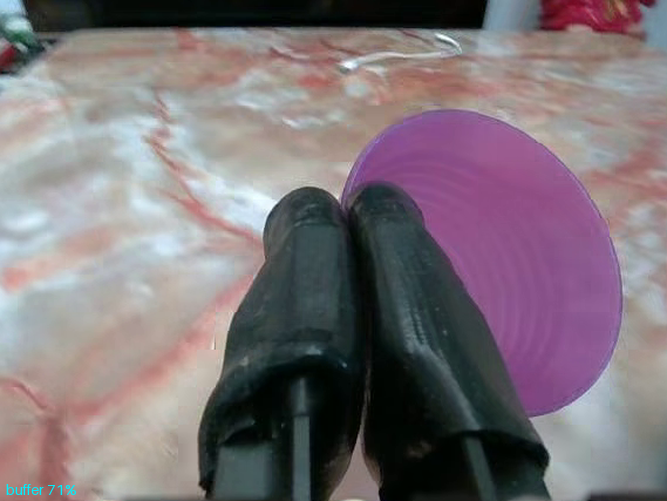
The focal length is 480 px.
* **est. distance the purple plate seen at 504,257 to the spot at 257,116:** 0.368 metres
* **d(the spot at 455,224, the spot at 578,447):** 0.128 metres
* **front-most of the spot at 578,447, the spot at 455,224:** the spot at 455,224
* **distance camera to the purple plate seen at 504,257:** 0.149 metres
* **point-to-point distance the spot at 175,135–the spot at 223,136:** 0.044 metres
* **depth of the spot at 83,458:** 0.191 metres
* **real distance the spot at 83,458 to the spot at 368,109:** 0.401 metres
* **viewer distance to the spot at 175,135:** 0.427 metres
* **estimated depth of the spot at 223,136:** 0.428 metres
